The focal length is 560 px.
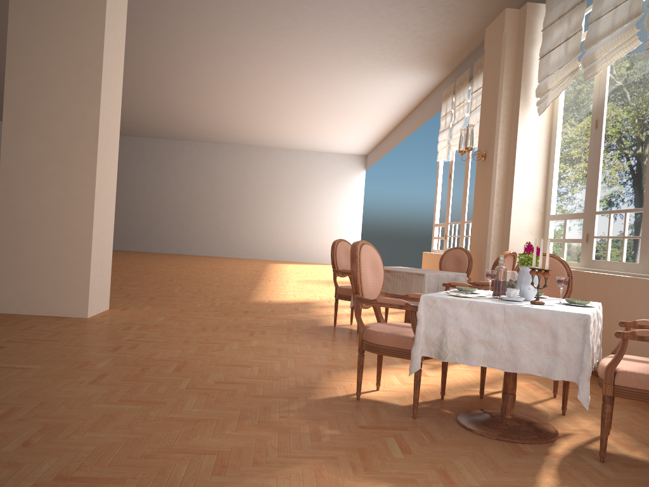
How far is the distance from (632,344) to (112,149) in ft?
16.6

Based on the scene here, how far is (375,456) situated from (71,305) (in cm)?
400

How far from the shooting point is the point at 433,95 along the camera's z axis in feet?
36.4

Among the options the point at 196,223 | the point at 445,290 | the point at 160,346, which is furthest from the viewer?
the point at 196,223

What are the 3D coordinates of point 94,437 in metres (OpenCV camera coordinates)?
(-0.99, 0.81, 2.43)

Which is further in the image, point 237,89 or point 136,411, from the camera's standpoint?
point 237,89

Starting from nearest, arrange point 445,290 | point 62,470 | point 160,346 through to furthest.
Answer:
1. point 62,470
2. point 160,346
3. point 445,290

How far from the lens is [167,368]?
3.71 meters

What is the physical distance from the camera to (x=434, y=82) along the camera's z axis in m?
10.6

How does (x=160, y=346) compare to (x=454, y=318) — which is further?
(x=160, y=346)

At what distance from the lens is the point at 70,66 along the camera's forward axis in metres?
5.35

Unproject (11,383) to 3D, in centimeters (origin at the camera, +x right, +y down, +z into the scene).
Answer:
(-174, 74, 314)

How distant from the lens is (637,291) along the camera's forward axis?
3938 millimetres

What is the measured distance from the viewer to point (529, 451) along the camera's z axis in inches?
103

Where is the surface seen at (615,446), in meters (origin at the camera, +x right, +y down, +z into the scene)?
(1.43, 0.97, 2.77)

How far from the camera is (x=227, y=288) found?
9088 millimetres

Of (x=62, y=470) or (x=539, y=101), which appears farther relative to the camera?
(x=539, y=101)

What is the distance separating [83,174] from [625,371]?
4819mm

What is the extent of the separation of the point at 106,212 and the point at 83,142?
2.49ft

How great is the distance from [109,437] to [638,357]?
2574 millimetres

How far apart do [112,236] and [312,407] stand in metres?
3.82

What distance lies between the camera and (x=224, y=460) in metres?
2.28

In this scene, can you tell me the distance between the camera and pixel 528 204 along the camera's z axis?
5.75 metres
